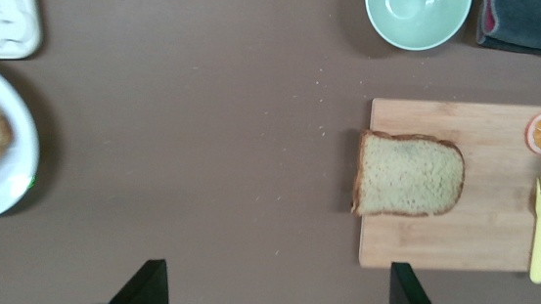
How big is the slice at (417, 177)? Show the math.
True size ≈ 14.0 cm
Opposite edges: (358, 172), (463, 181)
Size in pixels = √((463 − 358)² + (181 − 172)²) = 105 px
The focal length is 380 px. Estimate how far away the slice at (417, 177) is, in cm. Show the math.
Depth = focal length × true size / size in pixels = 380 × 14.0 / 105 = 50.7 cm
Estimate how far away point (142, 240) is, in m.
0.536
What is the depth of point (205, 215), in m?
0.529
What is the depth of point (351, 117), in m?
0.506
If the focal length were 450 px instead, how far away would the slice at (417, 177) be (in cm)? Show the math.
Depth = focal length × true size / size in pixels = 450 × 14.0 / 105 = 60.0 cm
